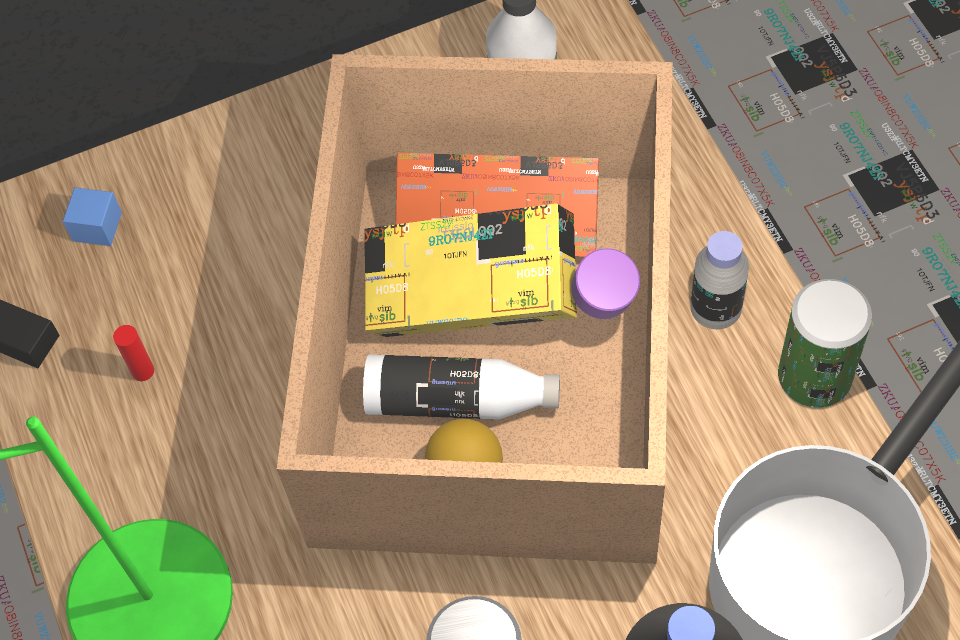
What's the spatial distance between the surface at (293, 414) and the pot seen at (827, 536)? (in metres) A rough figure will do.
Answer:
Roughly 0.5 meters in a straight line.
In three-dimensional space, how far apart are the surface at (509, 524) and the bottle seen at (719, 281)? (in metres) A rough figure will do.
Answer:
Close to 0.3 meters.
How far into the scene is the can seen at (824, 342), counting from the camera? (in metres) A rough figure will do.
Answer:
1.4 meters, roughly.
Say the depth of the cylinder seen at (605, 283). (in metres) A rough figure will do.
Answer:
Its depth is about 1.4 meters.
